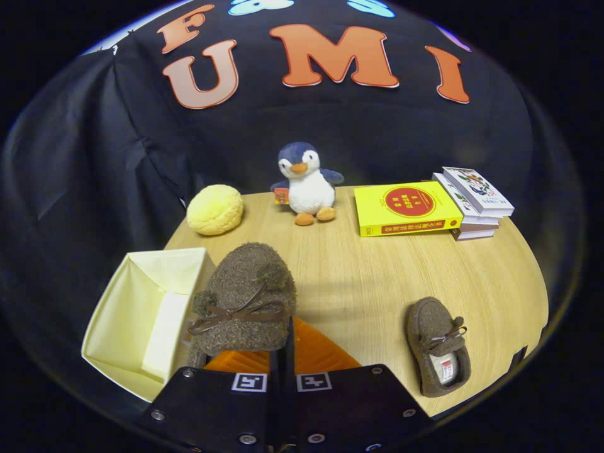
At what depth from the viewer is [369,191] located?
1.823 feet

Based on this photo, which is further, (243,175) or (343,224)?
(243,175)

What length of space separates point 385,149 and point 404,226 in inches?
12.86

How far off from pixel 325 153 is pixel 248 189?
14.90 inches

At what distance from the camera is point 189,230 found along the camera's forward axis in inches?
22.83

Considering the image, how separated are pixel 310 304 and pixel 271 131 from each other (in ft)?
1.984

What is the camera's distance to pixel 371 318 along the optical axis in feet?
1.075

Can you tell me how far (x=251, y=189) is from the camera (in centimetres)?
83.9

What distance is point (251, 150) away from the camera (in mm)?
698

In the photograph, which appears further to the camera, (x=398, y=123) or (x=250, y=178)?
(x=250, y=178)

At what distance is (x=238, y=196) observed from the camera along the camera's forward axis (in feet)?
1.820

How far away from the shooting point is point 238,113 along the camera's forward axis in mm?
583

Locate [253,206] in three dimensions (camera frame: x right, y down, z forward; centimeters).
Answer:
(-14.9, -7.2, 63.0)

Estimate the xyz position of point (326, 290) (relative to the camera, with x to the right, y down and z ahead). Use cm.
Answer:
(5.0, 14.4, 38.6)

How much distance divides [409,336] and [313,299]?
0.202 m

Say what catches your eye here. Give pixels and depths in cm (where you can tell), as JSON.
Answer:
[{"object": "yellow round plush bun", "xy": [215, 210], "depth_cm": 50.0}, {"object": "brown fuzzy shoe", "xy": [246, 296]}, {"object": "wooden table", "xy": [365, 277], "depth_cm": 39.7}, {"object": "open cream storage box", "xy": [126, 314], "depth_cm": 24.2}, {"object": "yellow book", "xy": [406, 209], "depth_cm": 46.2}, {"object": "penguin toy", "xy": [306, 184], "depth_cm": 50.1}]

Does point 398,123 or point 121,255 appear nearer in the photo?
point 398,123

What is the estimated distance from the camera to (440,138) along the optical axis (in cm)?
51.2
